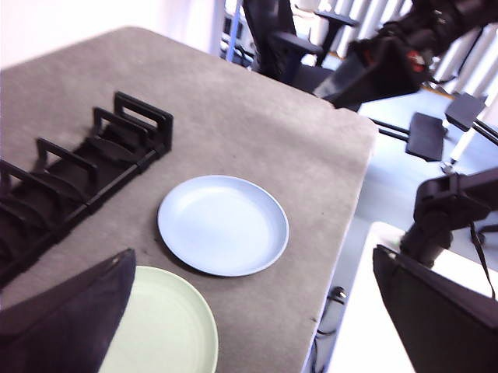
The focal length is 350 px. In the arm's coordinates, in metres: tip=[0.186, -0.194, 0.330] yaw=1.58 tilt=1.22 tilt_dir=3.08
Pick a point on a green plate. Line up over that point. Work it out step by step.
Green plate: at (163, 331)
Going straight down, the gripper lands: below the picture
Error right in the picture ≈ -0.059 m
Error up in the picture ≈ 0.122 m
Picture right, in the arm's axes = (cos(yaw), sin(yaw)) = (cos(1.58), sin(1.58)) = (-0.009, 1.000)
Picture up, in the arm's axes = (-sin(yaw), cos(yaw)) = (-1.000, -0.009)
Move = error right × picture right + error up × picture up = -0.059 × (-0.009, 1.000) + 0.122 × (-1.000, -0.009) = (-0.121, -0.060) m
Goal = tip + move = (0.186, -0.194) + (-0.121, -0.060) = (0.065, -0.254) m
Distance to move = √((-0.121)² + (-0.060)²) = 0.135 m
Lined up to begin with (within 0.02 m)? 0.135 ≥ 0.02, so no
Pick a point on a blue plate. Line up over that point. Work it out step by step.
Blue plate: at (223, 224)
Going straight down, the gripper lands: below the picture
Error right in the picture ≈ 0.002 m
Error up in the picture ≈ 0.299 m
Picture right, in the arm's axes = (cos(yaw), sin(yaw)) = (cos(1.58), sin(1.58)) = (-0.009, 1.000)
Picture up, in the arm's axes = (-sin(yaw), cos(yaw)) = (-1.000, -0.009)
Move = error right × picture right + error up × picture up = 0.002 × (-0.009, 1.000) + 0.299 × (-1.000, -0.009) = (-0.299, -0.001) m
Goal = tip + move = (0.186, -0.194) + (-0.299, -0.001) = (-0.113, -0.195) m
Distance to move = √((-0.299)² + (-0.001)²) = 0.299 m
Lined up to begin with (within 0.02 m)? 0.299 ≥ 0.02, so no
